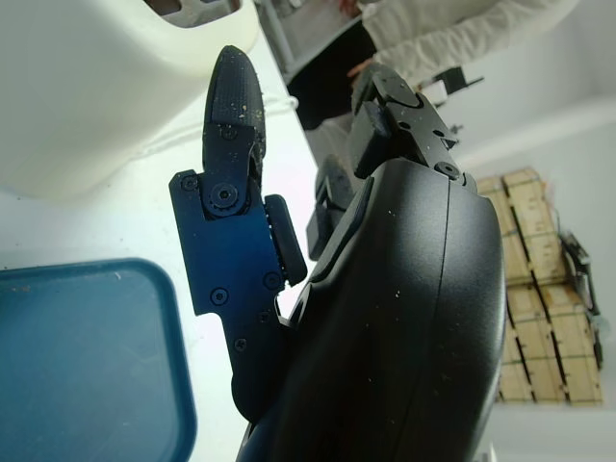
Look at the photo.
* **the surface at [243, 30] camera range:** 157 mm
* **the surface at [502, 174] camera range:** 2988 mm
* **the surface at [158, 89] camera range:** 134 mm
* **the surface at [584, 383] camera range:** 2553 mm
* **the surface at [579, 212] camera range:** 2709 mm
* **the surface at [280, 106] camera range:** 491 mm
